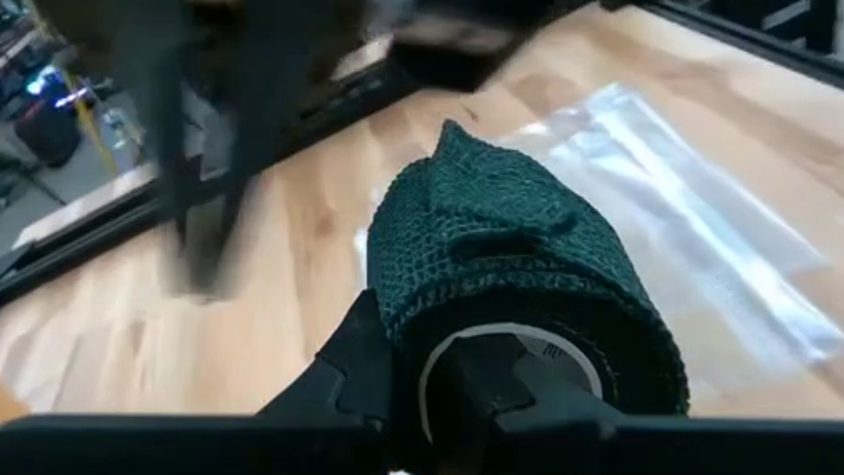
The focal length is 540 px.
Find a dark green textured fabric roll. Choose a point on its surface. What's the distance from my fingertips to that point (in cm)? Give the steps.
Where the fingertips would meet: at (408, 311), depth ≈ 11.0 cm
Dark green textured fabric roll: at (496, 252), depth ≈ 9.2 cm
Ahead = object depth - fingertip depth = 9.2 - 11.0 = -1.8 cm
Right of the fingertips ≈ 1.3 cm
Down from the fingertips ≈ -1.3 cm
Distance = √(ahead² + right² + down²) = √((-1.8)² + 1.3² + (-1.3)²) = 2.6 cm
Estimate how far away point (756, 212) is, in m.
0.28
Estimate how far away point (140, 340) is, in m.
0.43
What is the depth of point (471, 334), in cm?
8.0
